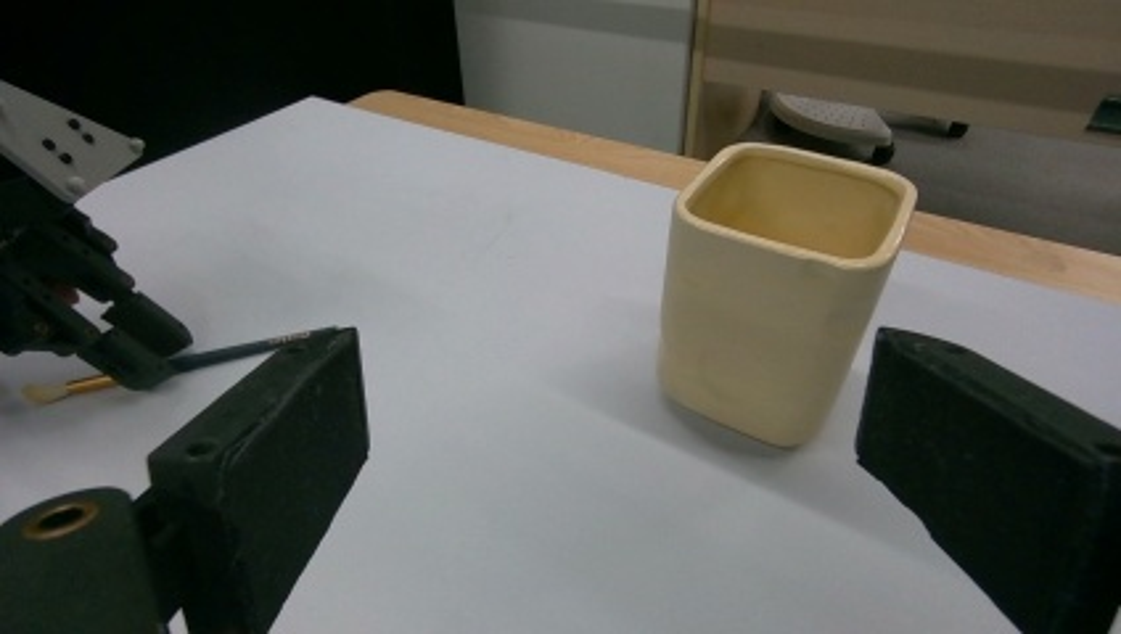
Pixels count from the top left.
A puck slides from the cup horizontally toward the left border of the image. Will it go over the image's central vertical line? Answer: yes
Would cropping away the right half of this picture keep the cup in view? Answer: no
